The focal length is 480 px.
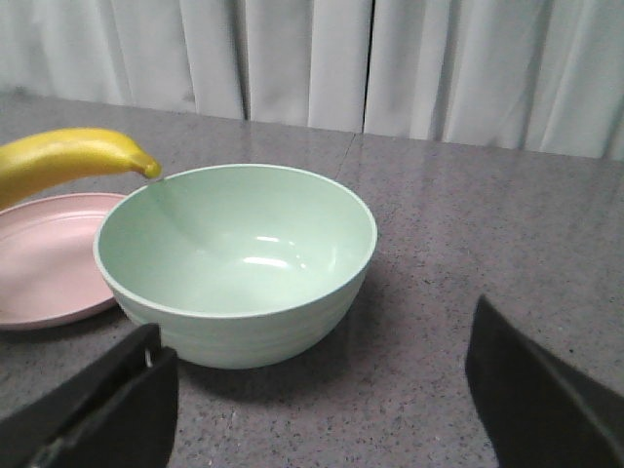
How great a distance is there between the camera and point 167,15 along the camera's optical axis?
741 mm

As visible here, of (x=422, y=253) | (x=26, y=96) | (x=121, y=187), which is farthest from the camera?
(x=26, y=96)

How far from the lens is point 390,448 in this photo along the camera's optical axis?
30.6 cm

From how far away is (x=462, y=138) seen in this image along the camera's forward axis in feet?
2.402

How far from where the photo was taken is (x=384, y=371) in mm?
358

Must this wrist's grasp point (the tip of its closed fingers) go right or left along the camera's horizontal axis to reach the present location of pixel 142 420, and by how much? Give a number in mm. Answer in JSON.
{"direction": "left", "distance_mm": 36}

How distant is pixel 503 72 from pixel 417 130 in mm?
142

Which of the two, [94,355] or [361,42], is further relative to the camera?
[361,42]

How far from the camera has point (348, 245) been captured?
38.5 centimetres

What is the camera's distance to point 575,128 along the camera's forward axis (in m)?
0.683

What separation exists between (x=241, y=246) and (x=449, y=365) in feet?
0.667

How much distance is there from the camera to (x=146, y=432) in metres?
0.099

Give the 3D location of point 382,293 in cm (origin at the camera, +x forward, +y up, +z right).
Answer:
(43.4, -6.4, 6.7)

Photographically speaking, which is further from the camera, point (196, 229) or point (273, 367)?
point (196, 229)

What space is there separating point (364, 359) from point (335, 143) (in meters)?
0.423

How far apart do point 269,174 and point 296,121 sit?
387 millimetres

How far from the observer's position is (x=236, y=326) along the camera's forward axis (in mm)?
270

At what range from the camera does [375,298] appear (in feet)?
1.401

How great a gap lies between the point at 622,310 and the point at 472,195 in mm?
219

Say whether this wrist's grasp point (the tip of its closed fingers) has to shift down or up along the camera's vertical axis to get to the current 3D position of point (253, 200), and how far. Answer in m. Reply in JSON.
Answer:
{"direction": "up", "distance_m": 0.052}

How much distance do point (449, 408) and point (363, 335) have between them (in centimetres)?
8.5

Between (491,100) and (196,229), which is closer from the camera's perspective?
(196,229)

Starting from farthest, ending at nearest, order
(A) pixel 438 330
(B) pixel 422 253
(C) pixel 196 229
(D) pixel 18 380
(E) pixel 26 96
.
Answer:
(E) pixel 26 96
(B) pixel 422 253
(C) pixel 196 229
(A) pixel 438 330
(D) pixel 18 380

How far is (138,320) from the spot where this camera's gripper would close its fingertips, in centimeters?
20.6

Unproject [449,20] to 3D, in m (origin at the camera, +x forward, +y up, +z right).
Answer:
(0.651, 0.272, 0.190)

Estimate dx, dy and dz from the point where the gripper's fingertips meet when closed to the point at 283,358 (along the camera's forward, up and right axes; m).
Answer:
(0.204, -0.058, -0.020)

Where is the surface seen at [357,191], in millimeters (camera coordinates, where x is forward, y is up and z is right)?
(600, 39, 61)
